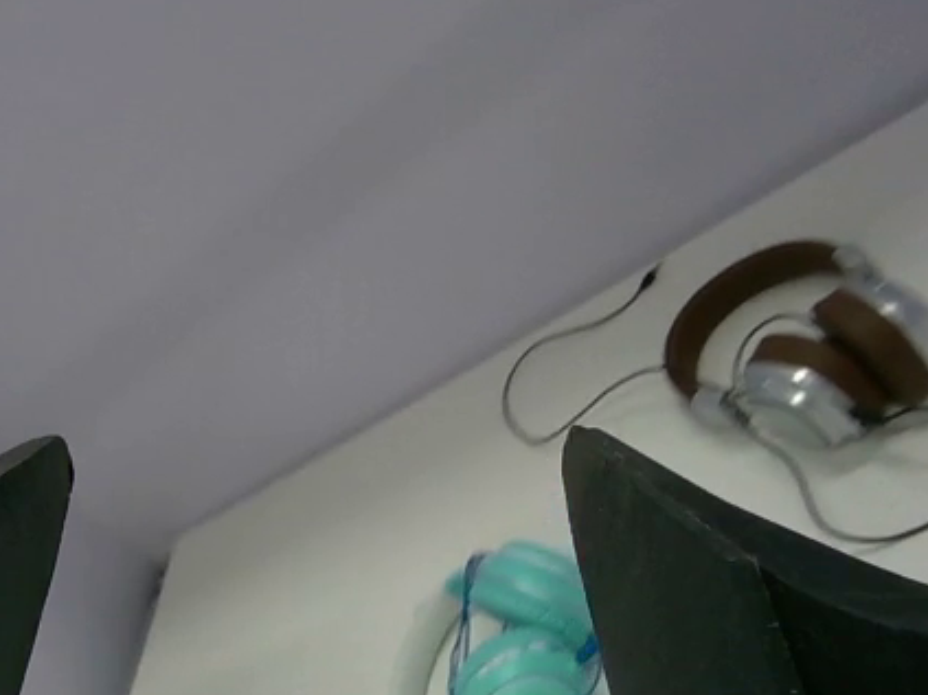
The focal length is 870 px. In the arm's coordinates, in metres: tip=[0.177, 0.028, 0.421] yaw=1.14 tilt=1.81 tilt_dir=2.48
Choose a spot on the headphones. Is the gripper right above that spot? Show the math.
Headphones: at (523, 687)
Going straight down, the gripper lands: below the picture
Offset right in the picture ~ -0.165 m
Offset up in the picture ~ 0.222 m
Picture right, in the arm's axes = (cos(yaw), sin(yaw)) = (cos(1.14), sin(1.14)) = (0.418, 0.909)
Picture up, in the arm's axes = (-sin(yaw), cos(yaw)) = (-0.909, 0.418)
Move = offset right * picture right + offset up * picture up = -0.165 * (0.418, 0.909) + 0.222 * (-0.909, 0.418) = (-0.271, -0.057) m
Goal = tip + move = (0.177, 0.028) + (-0.271, -0.057) = (-0.094, -0.029) m
Length of the move = sqrt((-0.271)**2 + (-0.057)**2) = 0.277 m
Lined up (within 0.02 m)? 0.277 >= 0.02, so no
